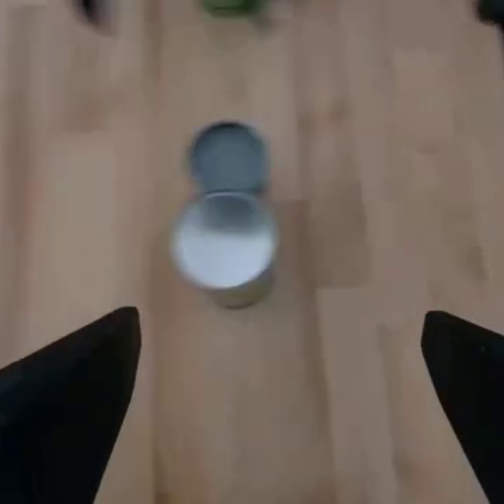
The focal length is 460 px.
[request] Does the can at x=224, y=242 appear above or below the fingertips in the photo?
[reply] Above
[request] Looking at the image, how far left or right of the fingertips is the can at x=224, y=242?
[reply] Left 3 centimetres
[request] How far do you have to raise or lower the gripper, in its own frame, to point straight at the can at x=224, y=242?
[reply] Down 4 centimetres
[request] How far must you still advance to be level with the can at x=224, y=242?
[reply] 18 centimetres
